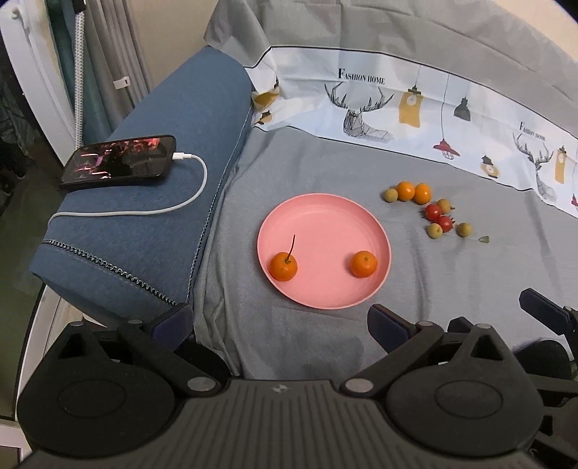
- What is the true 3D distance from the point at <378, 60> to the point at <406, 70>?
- 7.9 cm
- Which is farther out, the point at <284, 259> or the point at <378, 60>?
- the point at <378, 60>
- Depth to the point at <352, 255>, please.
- 39.8 cm
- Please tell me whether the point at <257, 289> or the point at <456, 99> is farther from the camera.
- the point at <456, 99>
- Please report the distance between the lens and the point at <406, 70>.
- 52.4 cm
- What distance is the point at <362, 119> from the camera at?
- 59.2 cm
